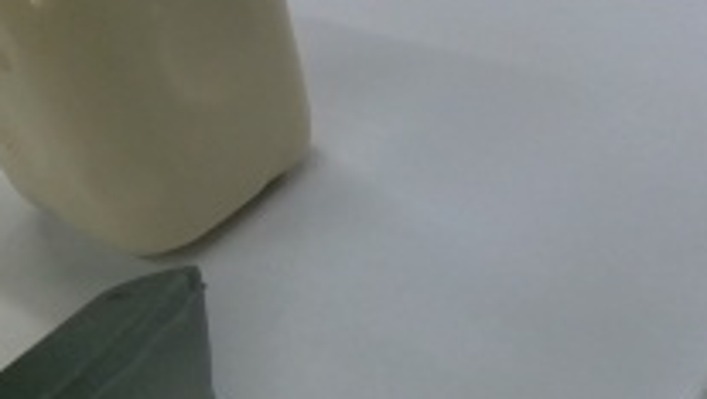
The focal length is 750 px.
<question>What's the range from the camera to the point at (387,46)?</question>
<answer>About 0.326m.</answer>
<question>Please report the distance between the lens and the point at (630,182).</question>
<answer>About 0.231m.</answer>
<question>How much distance lies between the point at (555,213) and the point at (630,182), point to point?</question>
<answer>About 0.029m.</answer>
<question>Depth of the point at (643,73) minus depth of the point at (346,370)?</question>
<answer>About 0.089m.</answer>
<question>In terms of distance from the camera, by what margin does the point at (63,247) exceed the point at (128,86)?</question>
<answer>About 0.055m.</answer>
<question>Where along the depth axis is the point at (555,213), counting from the camera?</question>
<answer>About 0.225m.</answer>
<question>How far from the point at (63,247) is the point at (643,73)?</question>
<answer>About 0.216m.</answer>
